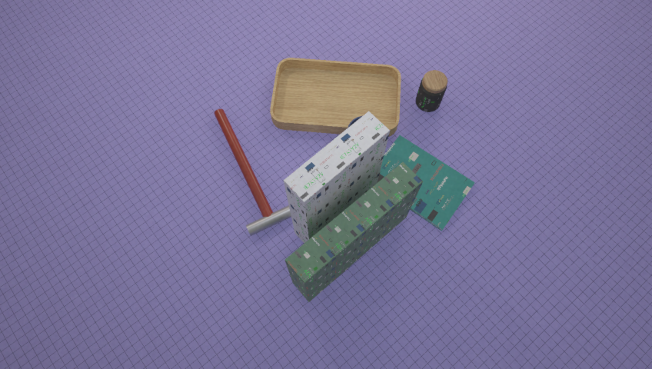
Distance between the box at [336, 176] and the hammer at [251, 181] please
[cm] Spell it out. thirty-five centimetres
Estimate depth: the jar at [431, 91]. [cm] Spell it out. one hundred eleven centimetres
Depth reading at the box at [336, 176], in cm? Spell it out. eighty centimetres
Kindly provide the distance between the point at [375, 242] and the jar at [431, 91]. [cm] Spell it out. thirty-eight centimetres
